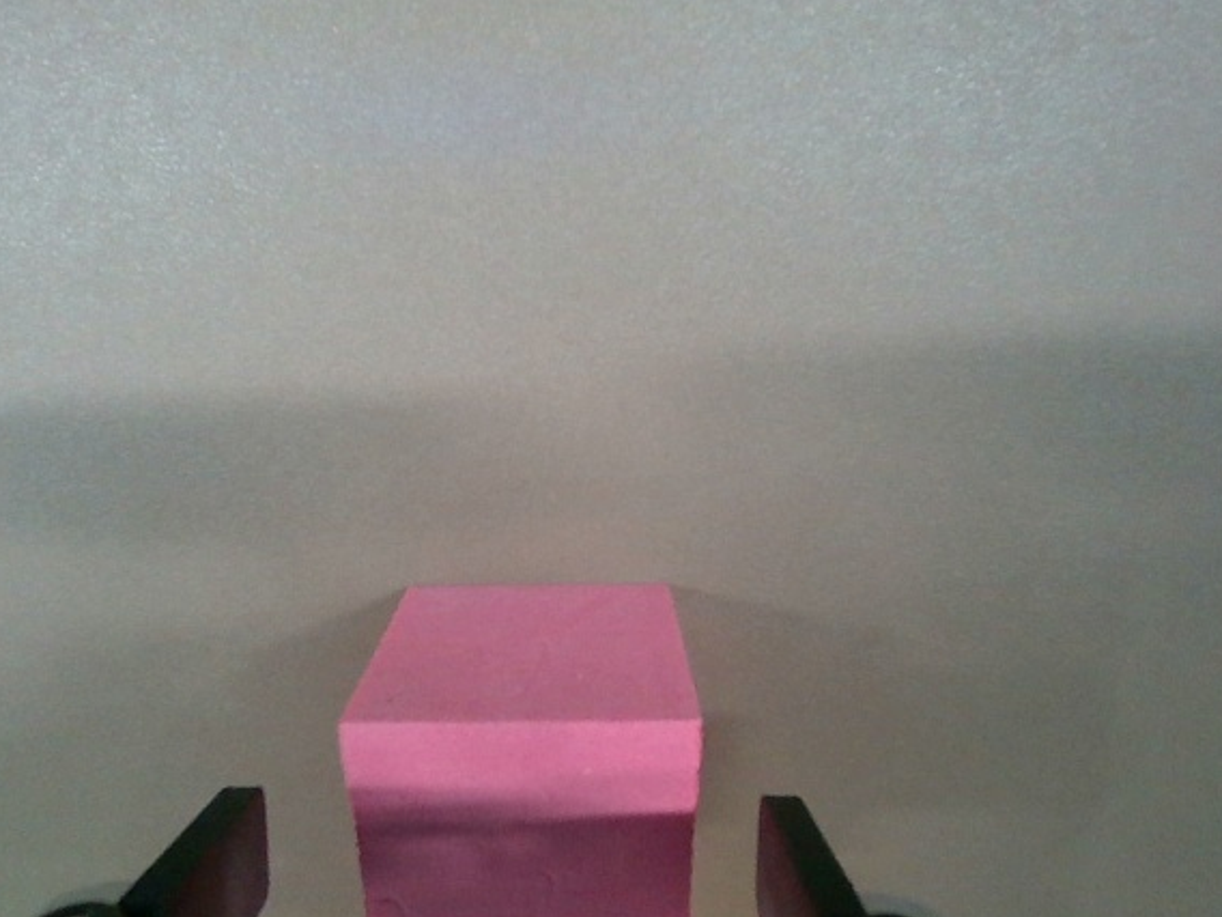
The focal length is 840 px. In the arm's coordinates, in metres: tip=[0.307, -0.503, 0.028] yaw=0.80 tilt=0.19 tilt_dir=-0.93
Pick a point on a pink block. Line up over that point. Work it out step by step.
Pink block: at (523, 726)
Going straight down, the gripper lands at: (513, 837)
Error right in the picture ≈ 0.005 m
Error up in the picture ≈ 0.037 m
Picture right, in the arm's axes = (cos(yaw), sin(yaw)) = (cos(0.80), sin(0.80)) = (0.697, 0.717)
Picture up, in the arm's axes = (-sin(yaw), cos(yaw)) = (-0.717, 0.697)
Move = error right * picture right + error up * picture up = 0.005 * (0.697, 0.717) + 0.037 * (-0.717, 0.697) = (-0.023, 0.029) m
Target = tip + move = (0.307, -0.503) + (-0.023, 0.029) = (0.284, -0.474) m
Distance to move = sqrt((-0.023)^2 + 0.029^2) = 0.037 m
Already lined up (within 0.02 m)? 0.037 >= 0.02, so no
